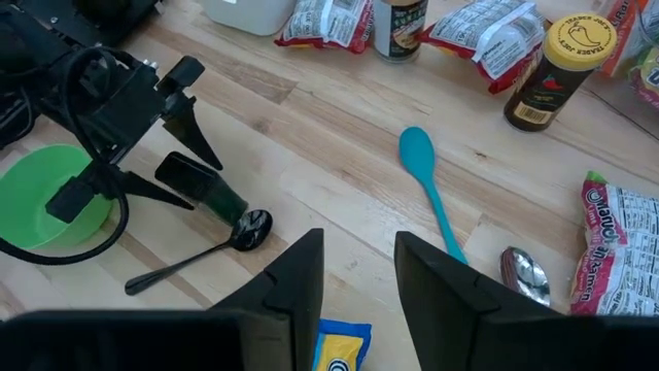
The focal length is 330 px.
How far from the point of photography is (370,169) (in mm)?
367

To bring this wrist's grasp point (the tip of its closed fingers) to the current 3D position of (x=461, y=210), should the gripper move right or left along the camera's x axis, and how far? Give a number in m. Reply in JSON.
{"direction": "right", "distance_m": 0.122}

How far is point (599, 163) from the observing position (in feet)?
1.107

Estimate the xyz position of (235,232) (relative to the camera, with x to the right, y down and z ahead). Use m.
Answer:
(-0.097, 0.045, 0.340)

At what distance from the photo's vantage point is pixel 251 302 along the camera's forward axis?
0.199 ft

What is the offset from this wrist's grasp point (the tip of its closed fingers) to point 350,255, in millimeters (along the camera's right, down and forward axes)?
(10, 48, 224)

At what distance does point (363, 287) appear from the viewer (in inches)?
12.60

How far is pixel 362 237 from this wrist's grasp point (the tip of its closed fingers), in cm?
23.3

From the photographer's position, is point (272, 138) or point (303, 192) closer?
point (303, 192)

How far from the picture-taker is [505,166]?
34.9 centimetres

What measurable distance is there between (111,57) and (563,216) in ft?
1.360

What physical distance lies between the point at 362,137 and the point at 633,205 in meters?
0.255

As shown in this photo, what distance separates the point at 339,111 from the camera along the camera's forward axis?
0.401m

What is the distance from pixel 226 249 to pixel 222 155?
0.115 m

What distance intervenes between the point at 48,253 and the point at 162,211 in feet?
0.443

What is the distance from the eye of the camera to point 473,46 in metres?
0.345

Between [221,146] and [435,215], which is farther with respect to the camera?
[221,146]

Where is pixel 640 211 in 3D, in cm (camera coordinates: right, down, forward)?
(26.2, 2.0, 28.0)

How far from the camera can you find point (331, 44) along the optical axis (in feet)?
1.343

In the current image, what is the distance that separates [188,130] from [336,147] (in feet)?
0.511

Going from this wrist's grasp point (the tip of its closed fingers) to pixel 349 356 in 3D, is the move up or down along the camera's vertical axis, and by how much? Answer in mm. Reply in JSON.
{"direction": "down", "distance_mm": 111}

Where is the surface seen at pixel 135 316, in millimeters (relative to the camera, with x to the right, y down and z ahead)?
(-21, 14, 35)

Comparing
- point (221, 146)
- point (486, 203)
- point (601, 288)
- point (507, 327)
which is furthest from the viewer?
point (221, 146)

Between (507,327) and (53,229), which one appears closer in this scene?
(507,327)

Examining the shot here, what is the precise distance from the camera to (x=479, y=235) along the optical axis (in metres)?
0.325

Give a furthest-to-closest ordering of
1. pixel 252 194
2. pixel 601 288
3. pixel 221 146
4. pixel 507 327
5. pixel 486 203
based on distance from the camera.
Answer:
pixel 221 146
pixel 252 194
pixel 486 203
pixel 601 288
pixel 507 327

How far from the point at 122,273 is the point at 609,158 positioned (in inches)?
20.56
